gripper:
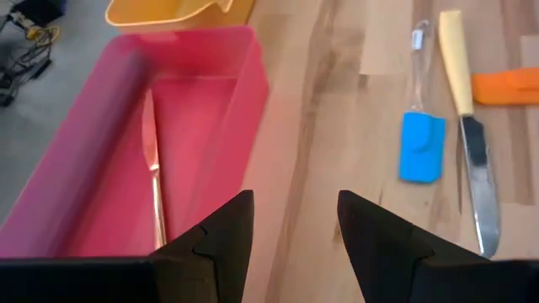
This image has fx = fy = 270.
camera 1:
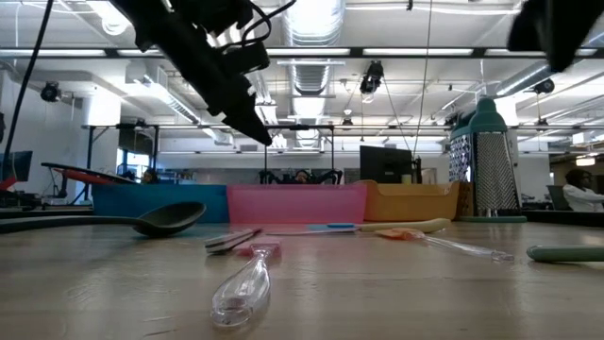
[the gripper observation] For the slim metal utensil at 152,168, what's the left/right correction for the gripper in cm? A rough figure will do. 14 left
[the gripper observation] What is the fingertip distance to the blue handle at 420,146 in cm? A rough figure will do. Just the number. 16
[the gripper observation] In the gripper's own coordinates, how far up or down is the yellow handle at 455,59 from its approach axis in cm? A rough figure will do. 5 up
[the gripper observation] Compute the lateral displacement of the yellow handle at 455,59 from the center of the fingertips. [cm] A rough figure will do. 15 right
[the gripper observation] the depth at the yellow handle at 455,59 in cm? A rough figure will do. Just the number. 24
